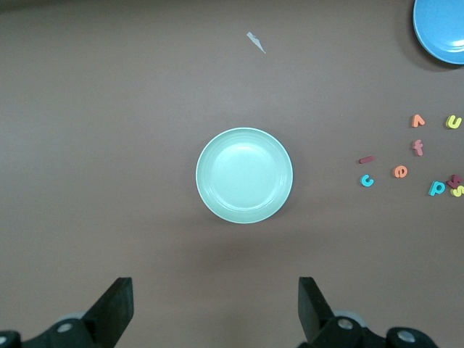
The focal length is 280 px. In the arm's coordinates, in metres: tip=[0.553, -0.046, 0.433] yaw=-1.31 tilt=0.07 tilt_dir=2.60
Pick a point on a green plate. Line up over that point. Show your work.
Green plate: pixel (243, 166)
Spot straight below the gripper: (239, 179)
Gap right in the picture ≈ 0.010 m
Gap up in the picture ≈ 0.027 m
Picture right, in the arm's axes = (cos(yaw), sin(yaw)) = (cos(-1.31), sin(-1.31)) = (0.258, -0.966)
Picture up, in the arm's axes = (-sin(yaw), cos(yaw)) = (0.966, 0.258)
Move = gap right × picture right + gap up × picture up = 0.010 × (0.258, -0.966) + 0.027 × (0.966, 0.258) = (0.029, -0.003) m
Goal = tip + move = (0.553, -0.046) + (0.029, -0.003) = (0.582, -0.049) m
Length of the move = √(0.029² + (-0.003)²) = 0.029 m
Lined up before moving (within 0.02 m)? 0.029 ≥ 0.02, so no
